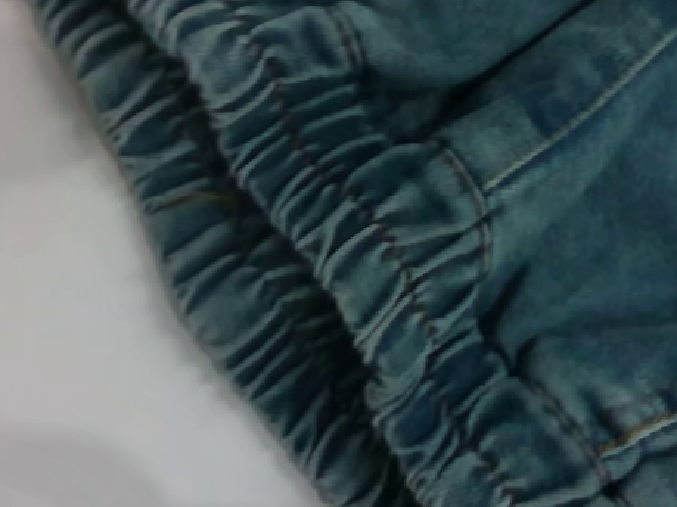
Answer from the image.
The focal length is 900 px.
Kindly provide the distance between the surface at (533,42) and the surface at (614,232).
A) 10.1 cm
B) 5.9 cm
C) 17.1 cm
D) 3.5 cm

B

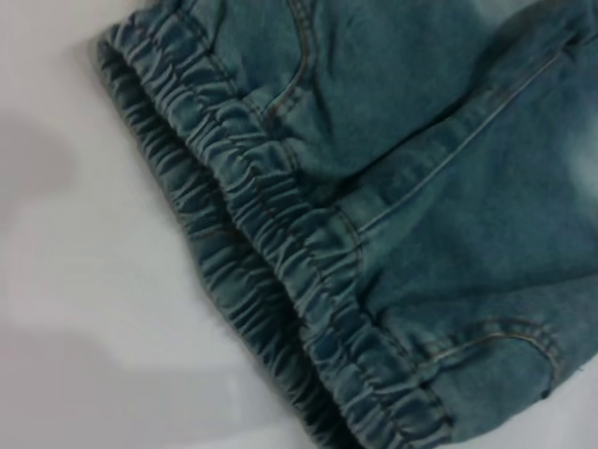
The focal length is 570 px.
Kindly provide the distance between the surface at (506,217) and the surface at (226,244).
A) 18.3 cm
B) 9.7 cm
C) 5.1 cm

A

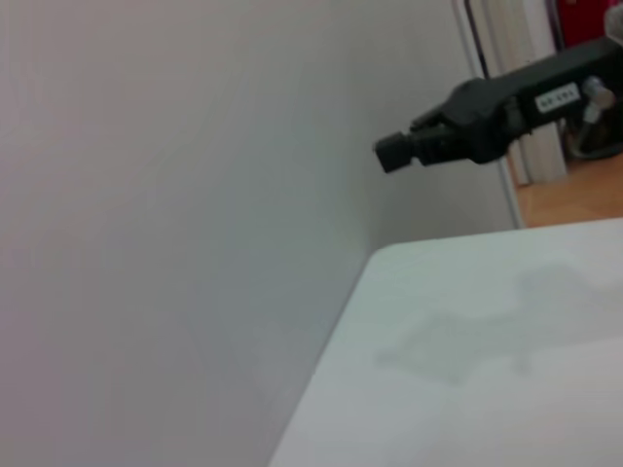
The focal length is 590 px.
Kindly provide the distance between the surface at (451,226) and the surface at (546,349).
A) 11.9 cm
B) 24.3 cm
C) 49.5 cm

C

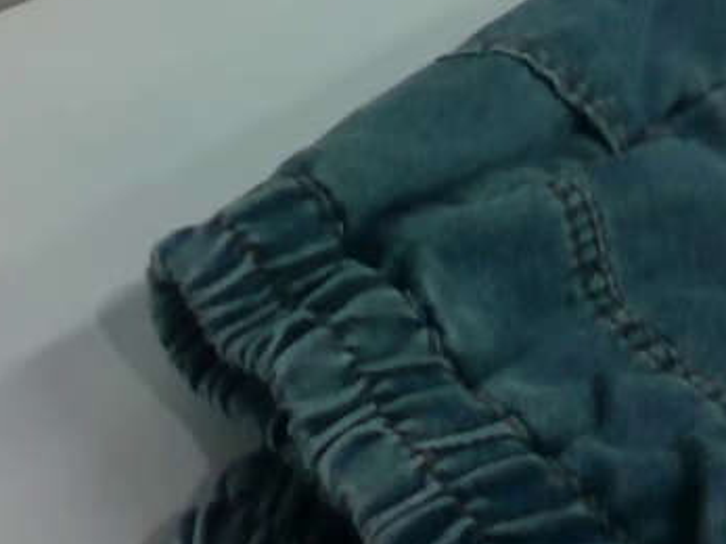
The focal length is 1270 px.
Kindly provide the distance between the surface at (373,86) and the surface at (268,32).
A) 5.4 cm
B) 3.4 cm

B

